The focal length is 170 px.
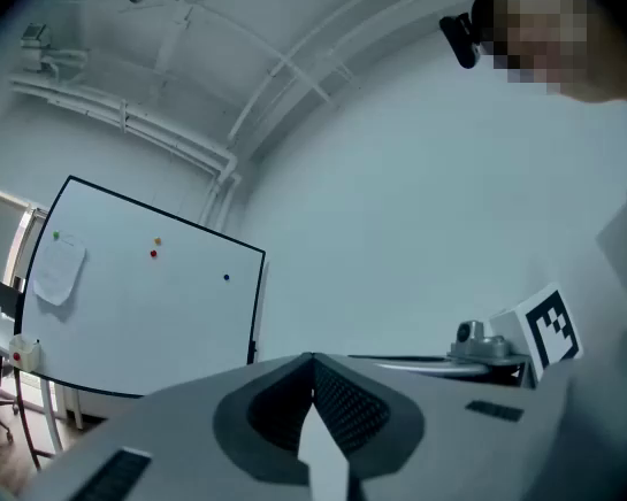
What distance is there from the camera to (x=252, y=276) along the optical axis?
3.290ft

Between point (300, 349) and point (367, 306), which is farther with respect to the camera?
point (300, 349)

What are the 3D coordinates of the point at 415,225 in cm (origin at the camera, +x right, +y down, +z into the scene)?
(34.4, -8.8, 53.9)

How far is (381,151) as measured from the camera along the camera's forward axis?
0.773m

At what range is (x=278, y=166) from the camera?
5.599 feet

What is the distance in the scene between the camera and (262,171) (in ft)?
6.779

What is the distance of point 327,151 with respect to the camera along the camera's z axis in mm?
1131

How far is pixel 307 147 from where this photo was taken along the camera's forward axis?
4.502ft

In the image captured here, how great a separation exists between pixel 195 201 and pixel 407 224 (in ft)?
6.417

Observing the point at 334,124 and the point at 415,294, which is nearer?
the point at 415,294

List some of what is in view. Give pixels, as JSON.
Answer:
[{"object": "ceiling pipes", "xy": [112, 110]}]

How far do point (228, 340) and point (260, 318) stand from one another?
24.0 centimetres

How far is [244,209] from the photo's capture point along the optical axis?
201.8 centimetres

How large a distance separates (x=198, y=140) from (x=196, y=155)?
189mm

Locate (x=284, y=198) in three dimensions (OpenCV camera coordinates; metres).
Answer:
(-0.222, -0.411, 1.324)

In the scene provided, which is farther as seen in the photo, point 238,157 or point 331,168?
point 238,157

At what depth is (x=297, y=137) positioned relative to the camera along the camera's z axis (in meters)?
1.669

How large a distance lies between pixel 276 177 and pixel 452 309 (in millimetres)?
1689
